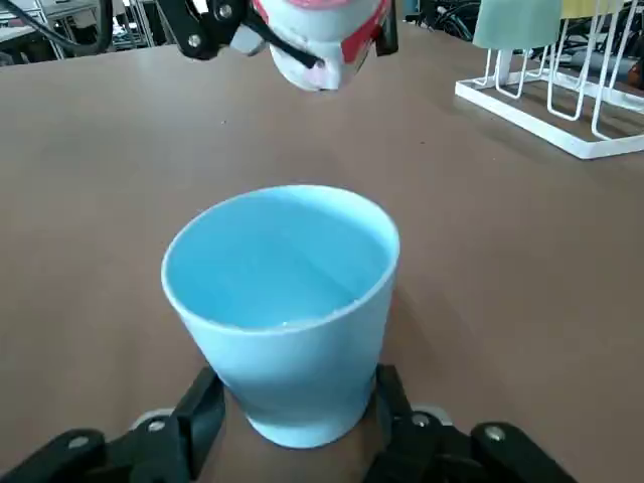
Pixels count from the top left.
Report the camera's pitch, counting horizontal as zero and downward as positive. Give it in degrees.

36

